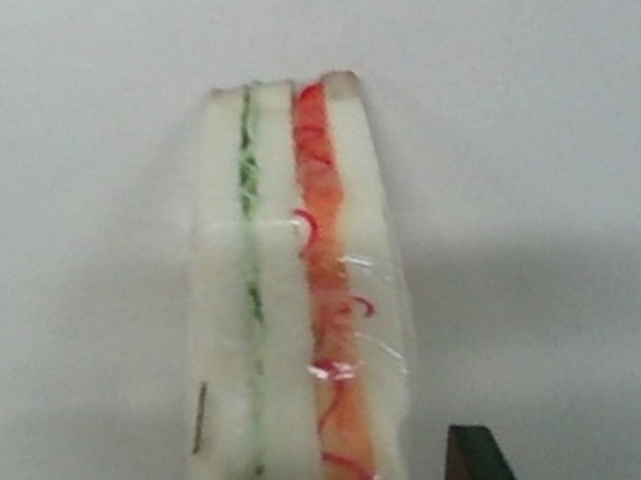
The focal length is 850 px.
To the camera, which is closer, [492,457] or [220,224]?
[492,457]

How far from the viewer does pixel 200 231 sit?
0.225 metres

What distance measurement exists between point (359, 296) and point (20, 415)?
0.427ft

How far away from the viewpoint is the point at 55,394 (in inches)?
10.80

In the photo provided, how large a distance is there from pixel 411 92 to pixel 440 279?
62 millimetres

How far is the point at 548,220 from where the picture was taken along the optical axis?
285 millimetres

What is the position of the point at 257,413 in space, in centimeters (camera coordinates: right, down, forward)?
(-1.5, 3.9, 19.5)

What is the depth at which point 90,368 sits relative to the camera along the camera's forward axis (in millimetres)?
274

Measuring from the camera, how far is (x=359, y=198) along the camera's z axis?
0.758 feet

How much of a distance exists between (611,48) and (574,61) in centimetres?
1.3

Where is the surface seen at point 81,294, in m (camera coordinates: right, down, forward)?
(-0.078, 0.017, 0.271)

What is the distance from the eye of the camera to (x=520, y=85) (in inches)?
10.97

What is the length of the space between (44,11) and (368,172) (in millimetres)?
116

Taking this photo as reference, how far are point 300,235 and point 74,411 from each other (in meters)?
0.110

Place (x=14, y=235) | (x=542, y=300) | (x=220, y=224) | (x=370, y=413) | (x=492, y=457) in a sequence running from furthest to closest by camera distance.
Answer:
(x=542, y=300)
(x=14, y=235)
(x=220, y=224)
(x=370, y=413)
(x=492, y=457)

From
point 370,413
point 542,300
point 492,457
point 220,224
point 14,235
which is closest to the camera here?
point 492,457

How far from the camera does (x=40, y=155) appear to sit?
0.868 ft

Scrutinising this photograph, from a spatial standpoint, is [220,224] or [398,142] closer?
[220,224]

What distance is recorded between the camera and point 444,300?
0.934 feet

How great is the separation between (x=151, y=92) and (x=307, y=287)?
95 millimetres

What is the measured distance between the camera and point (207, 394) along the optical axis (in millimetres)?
202

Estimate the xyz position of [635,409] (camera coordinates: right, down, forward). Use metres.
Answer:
(0.106, 0.057, 0.296)

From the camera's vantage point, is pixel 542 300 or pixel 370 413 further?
pixel 542 300
